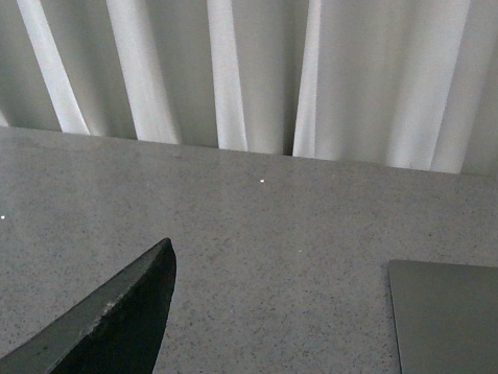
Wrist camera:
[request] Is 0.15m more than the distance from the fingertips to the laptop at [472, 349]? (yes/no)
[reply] no
